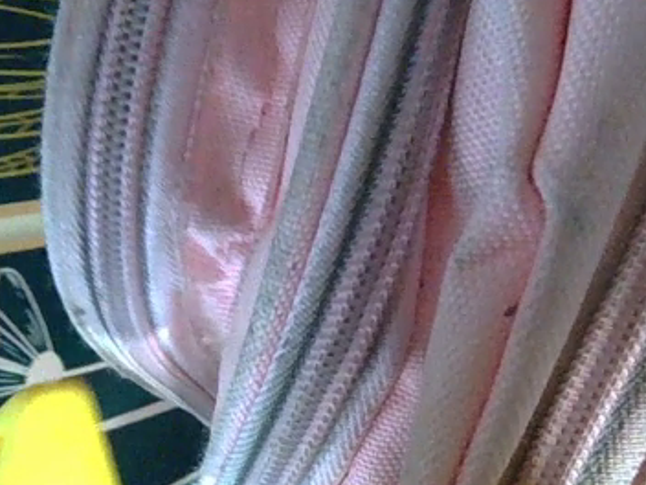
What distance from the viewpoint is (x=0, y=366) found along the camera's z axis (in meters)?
0.661

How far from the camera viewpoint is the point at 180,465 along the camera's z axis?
0.692 metres

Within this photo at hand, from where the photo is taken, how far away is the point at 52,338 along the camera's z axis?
67.5 centimetres

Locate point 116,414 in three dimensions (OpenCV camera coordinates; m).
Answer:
(-0.189, 0.159, 0.681)

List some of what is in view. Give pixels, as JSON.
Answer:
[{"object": "bag", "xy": [632, 157]}]

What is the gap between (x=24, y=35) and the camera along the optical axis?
69.3cm

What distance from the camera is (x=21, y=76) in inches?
27.14

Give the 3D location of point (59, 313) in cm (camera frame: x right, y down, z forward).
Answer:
(-23.8, 6.5, 68.0)

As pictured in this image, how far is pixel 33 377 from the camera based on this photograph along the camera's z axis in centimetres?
66.7

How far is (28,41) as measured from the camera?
693 mm

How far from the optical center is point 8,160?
0.680 meters
